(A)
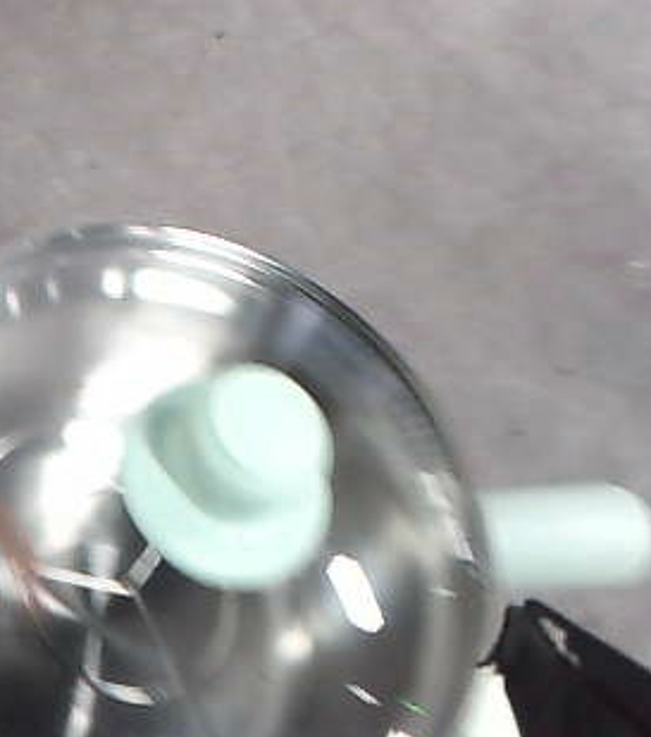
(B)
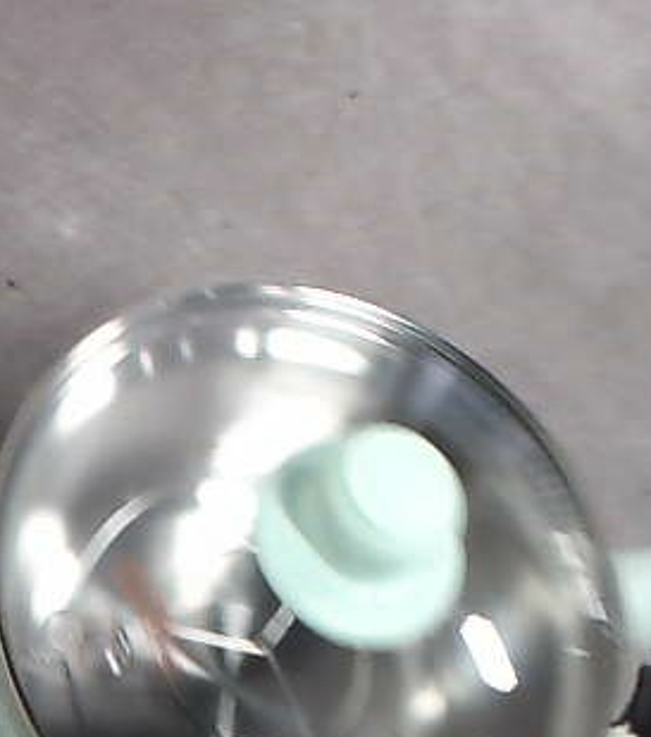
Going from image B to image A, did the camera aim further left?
no
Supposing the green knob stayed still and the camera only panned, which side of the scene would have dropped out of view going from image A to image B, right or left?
right
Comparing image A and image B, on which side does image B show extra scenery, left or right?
left
